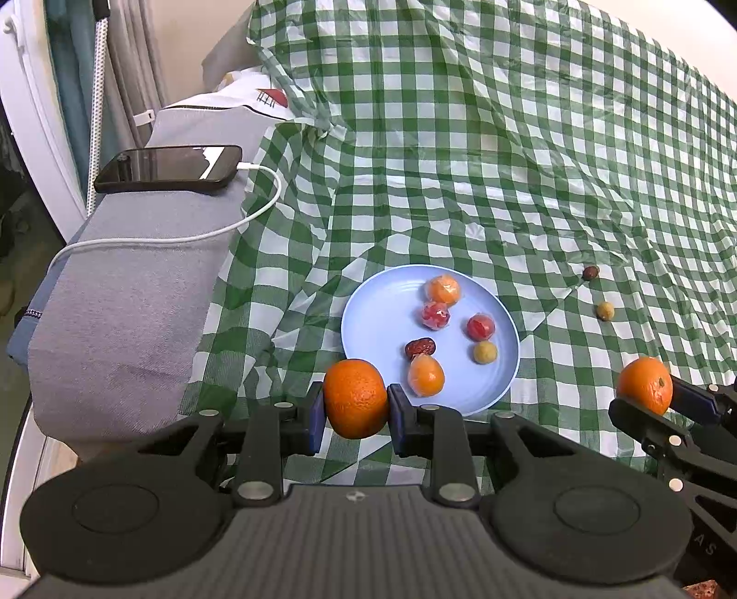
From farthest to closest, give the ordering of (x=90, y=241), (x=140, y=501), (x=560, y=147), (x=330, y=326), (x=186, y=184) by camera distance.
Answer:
(x=560, y=147) → (x=330, y=326) → (x=186, y=184) → (x=90, y=241) → (x=140, y=501)

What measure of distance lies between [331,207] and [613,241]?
0.531 meters

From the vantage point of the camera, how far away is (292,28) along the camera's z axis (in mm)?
476

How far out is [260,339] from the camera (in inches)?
10.25

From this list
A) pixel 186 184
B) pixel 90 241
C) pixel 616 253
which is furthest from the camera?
pixel 616 253

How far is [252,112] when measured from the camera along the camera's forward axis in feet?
1.361

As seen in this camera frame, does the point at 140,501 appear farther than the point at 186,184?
No

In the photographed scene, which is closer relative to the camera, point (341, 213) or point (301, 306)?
point (301, 306)

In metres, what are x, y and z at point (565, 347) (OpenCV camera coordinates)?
(0.267, 0.051, 0.377)

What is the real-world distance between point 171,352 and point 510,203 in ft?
1.882

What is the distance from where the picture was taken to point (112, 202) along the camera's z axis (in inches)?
10.44

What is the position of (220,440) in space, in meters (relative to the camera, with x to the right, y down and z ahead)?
(-0.038, 0.038, 0.086)

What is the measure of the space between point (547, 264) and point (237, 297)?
0.442 meters

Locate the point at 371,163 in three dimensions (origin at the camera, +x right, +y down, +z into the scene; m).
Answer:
(0.026, -0.269, 0.603)

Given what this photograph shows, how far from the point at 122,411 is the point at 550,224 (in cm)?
64.2

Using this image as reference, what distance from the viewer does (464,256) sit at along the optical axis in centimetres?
47.2

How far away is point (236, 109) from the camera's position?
0.406 m

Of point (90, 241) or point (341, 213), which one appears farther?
point (341, 213)

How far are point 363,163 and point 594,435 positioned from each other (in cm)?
57.5

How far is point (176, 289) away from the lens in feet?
0.790

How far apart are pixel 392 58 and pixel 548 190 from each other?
395 mm

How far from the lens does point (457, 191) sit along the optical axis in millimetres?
567

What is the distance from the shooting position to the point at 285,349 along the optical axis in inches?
14.29
